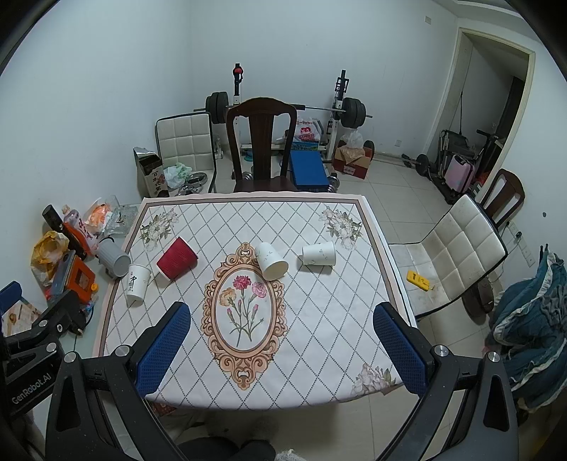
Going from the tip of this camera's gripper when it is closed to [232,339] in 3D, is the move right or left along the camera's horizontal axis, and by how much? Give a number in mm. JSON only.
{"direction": "left", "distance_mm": 120}

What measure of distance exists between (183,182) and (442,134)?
3142mm

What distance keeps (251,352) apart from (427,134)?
3260 mm

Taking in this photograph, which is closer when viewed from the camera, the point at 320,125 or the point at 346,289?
the point at 346,289

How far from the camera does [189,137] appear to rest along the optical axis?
1271 mm

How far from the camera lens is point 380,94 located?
6.219ft

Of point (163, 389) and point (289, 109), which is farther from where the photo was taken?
point (289, 109)

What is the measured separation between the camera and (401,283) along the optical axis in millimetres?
597

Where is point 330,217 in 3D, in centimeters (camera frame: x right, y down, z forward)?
(17.3, -8.5, 75.9)

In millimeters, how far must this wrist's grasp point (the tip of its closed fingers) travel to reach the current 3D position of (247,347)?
411

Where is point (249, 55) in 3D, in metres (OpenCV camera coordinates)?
(-0.312, -1.782, 1.521)

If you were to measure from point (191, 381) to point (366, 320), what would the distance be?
1.529ft

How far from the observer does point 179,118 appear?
1181 mm

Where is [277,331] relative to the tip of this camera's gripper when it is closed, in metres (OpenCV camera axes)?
(-0.011, 0.182, 0.372)

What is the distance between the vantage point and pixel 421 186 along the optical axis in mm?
2294

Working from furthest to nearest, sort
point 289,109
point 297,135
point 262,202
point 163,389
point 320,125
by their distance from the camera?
point 320,125
point 297,135
point 289,109
point 262,202
point 163,389

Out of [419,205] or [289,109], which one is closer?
[289,109]

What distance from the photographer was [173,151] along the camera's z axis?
1.318 meters

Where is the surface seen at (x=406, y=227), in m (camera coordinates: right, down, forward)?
(1.146, -0.126, 1.783)

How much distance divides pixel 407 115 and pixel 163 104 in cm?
266.1

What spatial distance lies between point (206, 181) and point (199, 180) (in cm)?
5.3

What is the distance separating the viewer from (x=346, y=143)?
6.781 feet

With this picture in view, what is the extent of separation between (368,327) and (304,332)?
0.563ft

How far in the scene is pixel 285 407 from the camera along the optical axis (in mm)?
385

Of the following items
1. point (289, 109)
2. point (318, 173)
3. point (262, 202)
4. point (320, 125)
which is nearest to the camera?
point (262, 202)

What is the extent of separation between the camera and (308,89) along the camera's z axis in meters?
1.879

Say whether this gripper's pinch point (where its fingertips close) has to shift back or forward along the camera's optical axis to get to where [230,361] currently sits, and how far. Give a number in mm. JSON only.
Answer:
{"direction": "forward", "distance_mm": 316}
